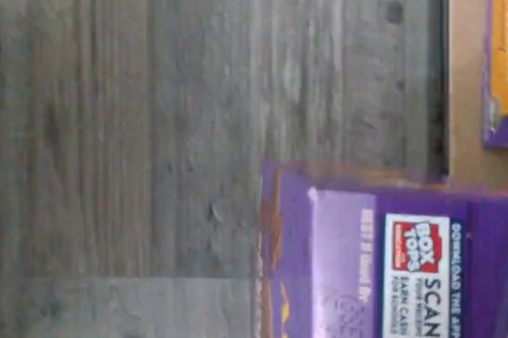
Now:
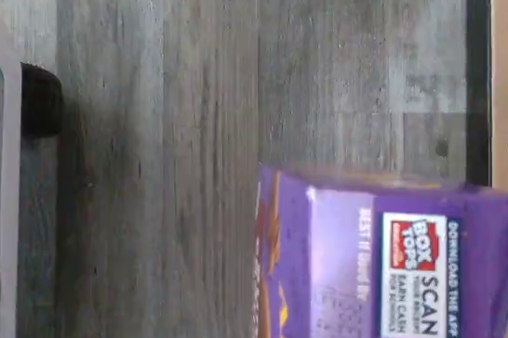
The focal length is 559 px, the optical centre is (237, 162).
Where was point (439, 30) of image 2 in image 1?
out of view
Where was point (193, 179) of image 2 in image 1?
[66, 61]
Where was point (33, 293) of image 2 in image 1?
out of view
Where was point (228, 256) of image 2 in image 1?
[110, 161]
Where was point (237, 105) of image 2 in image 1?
out of view
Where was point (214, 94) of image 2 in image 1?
out of view
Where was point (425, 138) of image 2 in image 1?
[374, 0]
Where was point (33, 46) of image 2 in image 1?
out of view
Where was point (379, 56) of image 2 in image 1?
out of view
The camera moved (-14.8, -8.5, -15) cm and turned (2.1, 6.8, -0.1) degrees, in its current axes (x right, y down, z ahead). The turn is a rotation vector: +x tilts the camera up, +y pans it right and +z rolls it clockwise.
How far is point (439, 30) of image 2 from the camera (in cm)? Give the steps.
In image 1: out of view, so can't triangulate
Depth ≈ 60.8 cm
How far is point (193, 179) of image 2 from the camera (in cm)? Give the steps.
In image 1: (66, 61)
Lens distortion: small
With the camera's turn undone = (66, 61) rotated by (-2.1, -6.8, 0.1) degrees = (-8, 78)
Shift in x = -8 - 193 = -201 px
Pixels from centre = -8 - 237 = -245 px
Depth = (focal length · move right - pixels from centre · move ahead) / shift = (559 · (-14.8) - (-245) · (-15)) / (-201) = (-8273.2 - 3675) / (-201) = -11948.2 / (-201) = 59.4 cm
